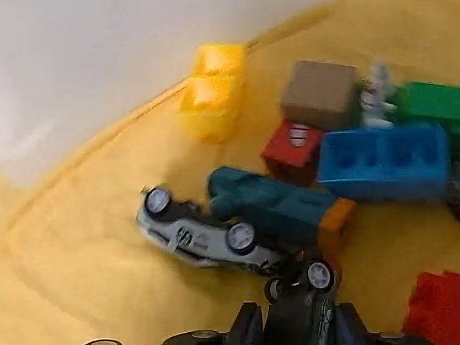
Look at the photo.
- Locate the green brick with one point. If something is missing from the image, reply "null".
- (441, 109)
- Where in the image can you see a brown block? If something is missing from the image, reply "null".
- (322, 94)
